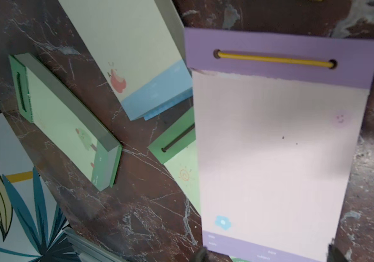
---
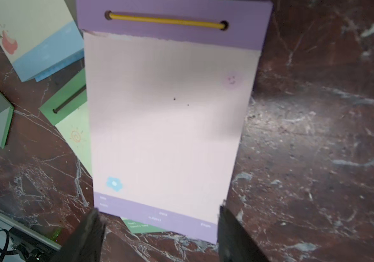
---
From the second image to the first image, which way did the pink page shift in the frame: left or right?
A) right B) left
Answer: A) right
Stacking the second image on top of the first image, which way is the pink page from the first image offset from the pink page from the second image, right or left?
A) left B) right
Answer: B) right
